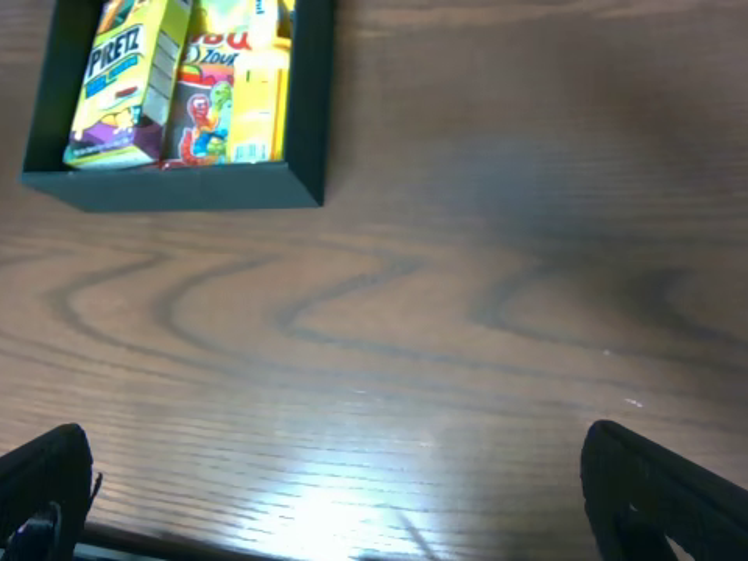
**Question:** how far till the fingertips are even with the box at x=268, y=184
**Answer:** approximately 26.2 centimeters

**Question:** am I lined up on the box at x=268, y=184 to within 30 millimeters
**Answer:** no

